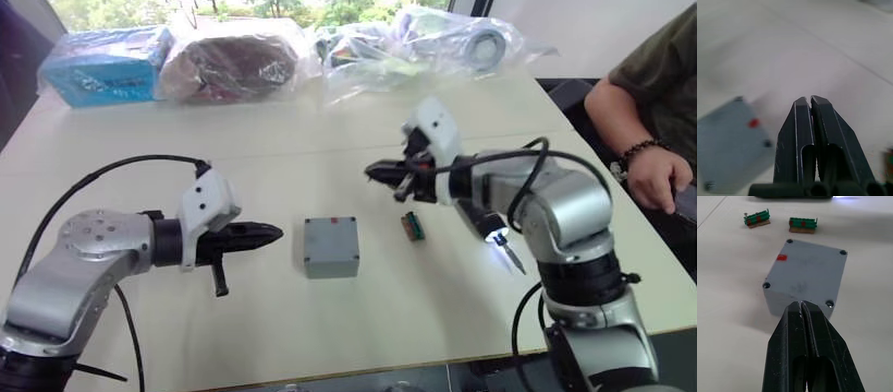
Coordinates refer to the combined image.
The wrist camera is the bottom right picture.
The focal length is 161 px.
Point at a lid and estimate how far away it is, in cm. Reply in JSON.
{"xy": [811, 272], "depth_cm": 16.4}
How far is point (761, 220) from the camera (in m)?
0.304
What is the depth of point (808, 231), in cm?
28.3
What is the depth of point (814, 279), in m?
0.159
